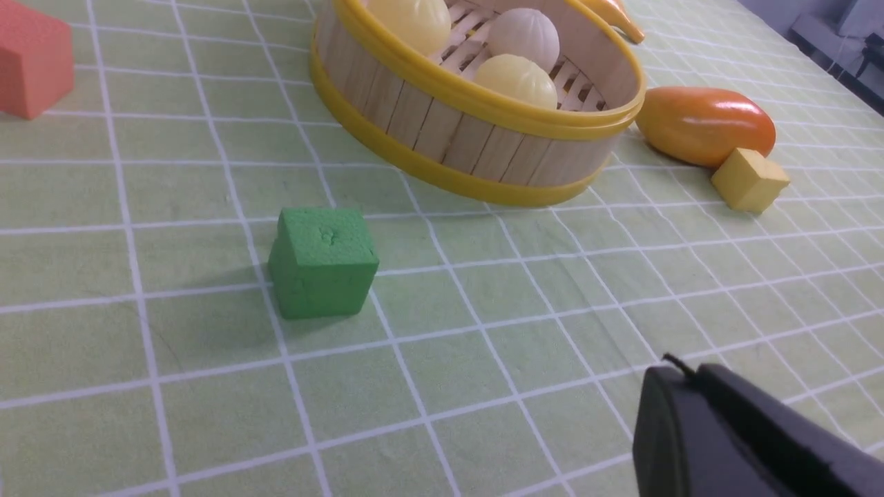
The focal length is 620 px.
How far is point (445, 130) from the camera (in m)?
0.343
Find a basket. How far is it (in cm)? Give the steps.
Position in the image: (507, 152)
Endpoints: (324, 103), (641, 103)
Size in pixels = 641 - 324 = 317 px
Real size ~ 19.5 cm
Distance = focal length * real size / size in pixels = 620 * 19.5 / 317 = 38.1 cm
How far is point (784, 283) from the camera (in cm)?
43.5
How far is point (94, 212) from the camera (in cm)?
26.4
